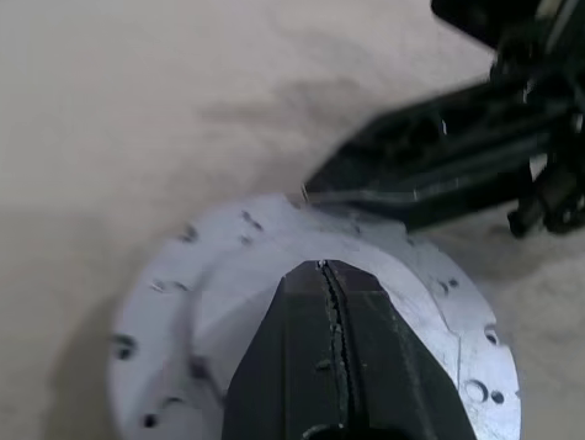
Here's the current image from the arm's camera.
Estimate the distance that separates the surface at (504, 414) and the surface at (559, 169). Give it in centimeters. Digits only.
6.5
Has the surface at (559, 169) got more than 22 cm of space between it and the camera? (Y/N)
N
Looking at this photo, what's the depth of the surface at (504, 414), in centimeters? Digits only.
10.2
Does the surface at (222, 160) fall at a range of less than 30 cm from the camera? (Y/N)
Y
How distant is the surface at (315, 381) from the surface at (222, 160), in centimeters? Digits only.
13.8
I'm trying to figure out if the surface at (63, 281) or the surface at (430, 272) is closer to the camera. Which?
surface at (430, 272)
